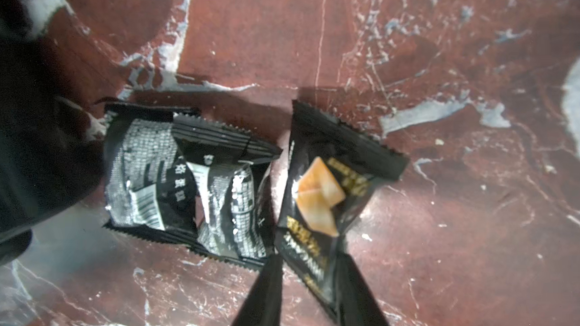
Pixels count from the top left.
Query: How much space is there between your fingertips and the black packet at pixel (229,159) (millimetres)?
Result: About 55 mm.
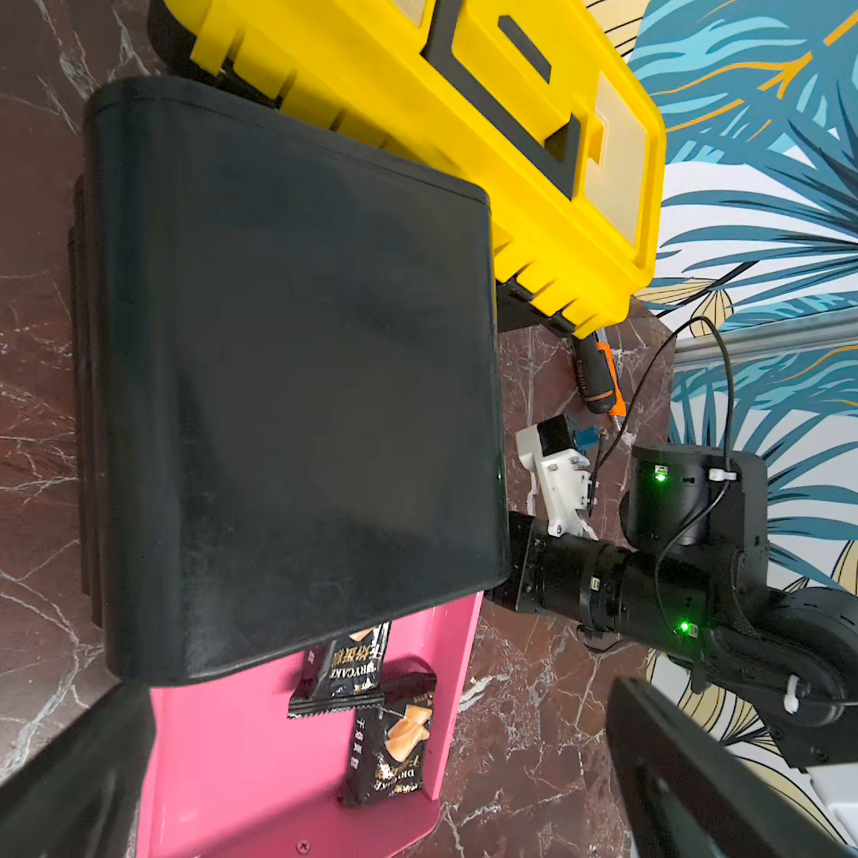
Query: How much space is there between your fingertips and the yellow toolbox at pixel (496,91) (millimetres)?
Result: About 302 mm.
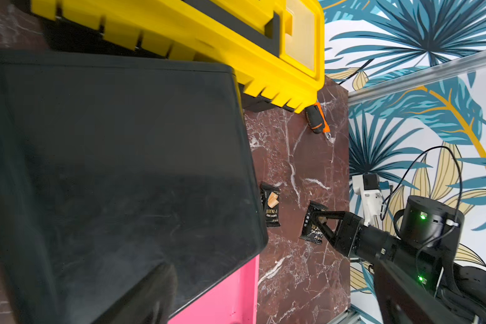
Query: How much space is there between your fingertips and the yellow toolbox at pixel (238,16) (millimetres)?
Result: About 258 mm.
